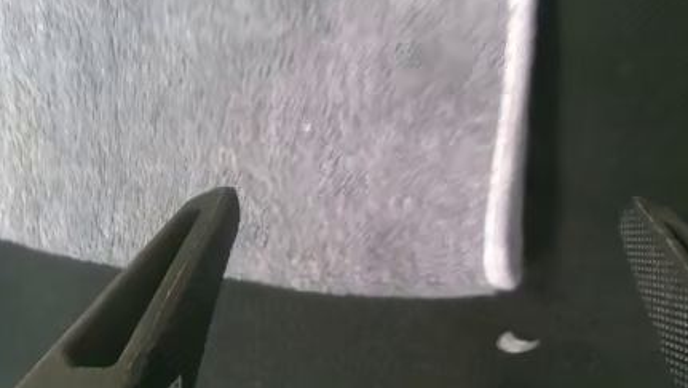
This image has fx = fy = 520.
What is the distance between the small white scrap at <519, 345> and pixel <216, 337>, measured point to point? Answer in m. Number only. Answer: 0.114
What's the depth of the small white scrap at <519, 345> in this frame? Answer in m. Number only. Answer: 0.149
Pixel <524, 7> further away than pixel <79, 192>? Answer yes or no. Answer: no
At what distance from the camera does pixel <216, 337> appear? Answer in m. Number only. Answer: 0.201
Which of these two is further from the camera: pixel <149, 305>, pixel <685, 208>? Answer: pixel <685, 208>
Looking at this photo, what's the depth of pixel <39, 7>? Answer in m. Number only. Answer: 0.212
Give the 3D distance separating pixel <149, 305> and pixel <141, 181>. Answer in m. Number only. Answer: 0.122
